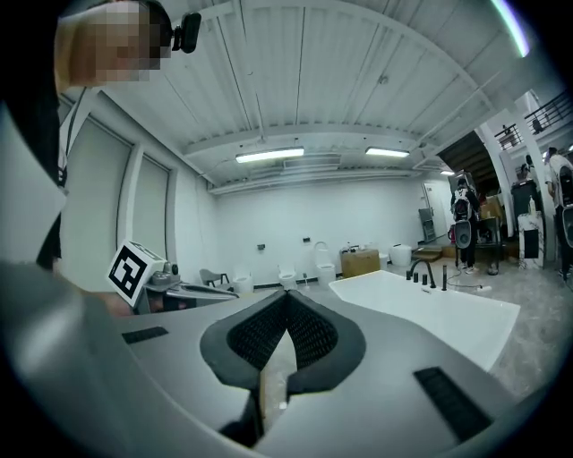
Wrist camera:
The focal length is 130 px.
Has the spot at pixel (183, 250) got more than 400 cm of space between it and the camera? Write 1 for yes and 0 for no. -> 0
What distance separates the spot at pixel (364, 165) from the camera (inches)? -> roughly 132.8 in
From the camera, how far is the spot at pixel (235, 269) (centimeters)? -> roughly 285.1 cm
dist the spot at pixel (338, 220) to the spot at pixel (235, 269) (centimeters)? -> roughly 280.4 cm
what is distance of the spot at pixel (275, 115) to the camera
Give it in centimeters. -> roughly 166.3 cm
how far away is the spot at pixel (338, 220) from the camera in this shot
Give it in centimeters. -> roughly 337.8 cm
